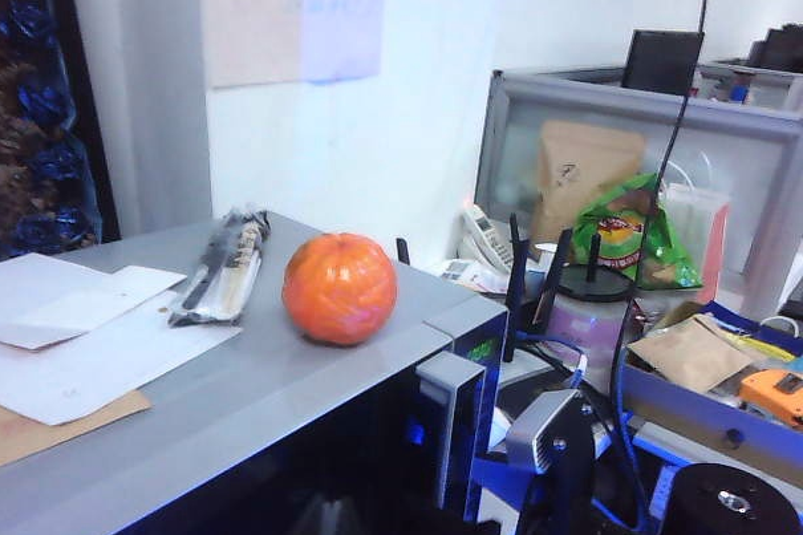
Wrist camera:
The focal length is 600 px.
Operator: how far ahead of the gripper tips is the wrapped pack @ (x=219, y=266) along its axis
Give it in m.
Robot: 0.36 m
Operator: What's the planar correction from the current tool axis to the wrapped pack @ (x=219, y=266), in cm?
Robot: left 13 cm, then down 16 cm
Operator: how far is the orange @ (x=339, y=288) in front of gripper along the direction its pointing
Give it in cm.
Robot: 25 cm
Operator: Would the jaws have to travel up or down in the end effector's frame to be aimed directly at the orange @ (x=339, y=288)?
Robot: down
